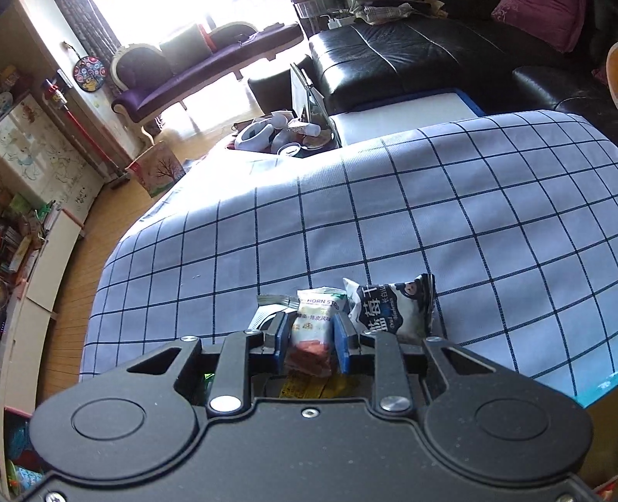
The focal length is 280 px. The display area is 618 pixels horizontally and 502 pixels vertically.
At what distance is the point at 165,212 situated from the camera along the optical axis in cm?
34.8

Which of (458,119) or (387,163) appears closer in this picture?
(387,163)

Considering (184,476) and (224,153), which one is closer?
(184,476)

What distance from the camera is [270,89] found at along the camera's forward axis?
4.340 feet

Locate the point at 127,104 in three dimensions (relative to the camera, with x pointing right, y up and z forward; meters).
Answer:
(-1.463, 1.166, 1.720)

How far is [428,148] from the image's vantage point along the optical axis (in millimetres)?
221

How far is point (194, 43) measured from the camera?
5.733 feet

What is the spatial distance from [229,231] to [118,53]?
265.8 centimetres

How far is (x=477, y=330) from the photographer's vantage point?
14.9cm

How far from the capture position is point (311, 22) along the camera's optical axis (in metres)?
1.58

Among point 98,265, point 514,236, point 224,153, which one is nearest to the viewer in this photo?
point 514,236

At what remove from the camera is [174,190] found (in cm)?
41.5

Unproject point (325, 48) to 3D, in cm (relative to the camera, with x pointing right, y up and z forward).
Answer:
(6.4, 100.2, 117.3)

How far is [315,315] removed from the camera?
130 mm

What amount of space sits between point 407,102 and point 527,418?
37.11 inches

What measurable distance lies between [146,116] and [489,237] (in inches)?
96.23

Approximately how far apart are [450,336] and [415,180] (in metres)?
0.12

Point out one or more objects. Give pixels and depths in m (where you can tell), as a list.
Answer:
- white-and-orange strip snack pack (313, 328): 0.125 m
- black-and-white blueberry pack (390, 309): 0.151 m
- black sofa (406, 50): 0.868 m
- silver packet (267, 307)
